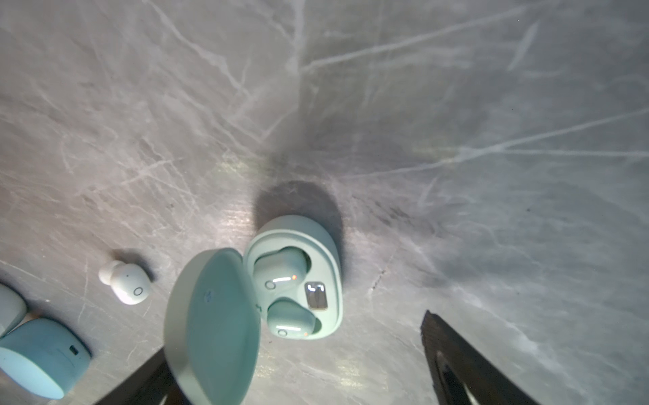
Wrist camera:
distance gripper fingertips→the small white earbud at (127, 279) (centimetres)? Around 10.5 cm to the small white earbud at (127, 279).
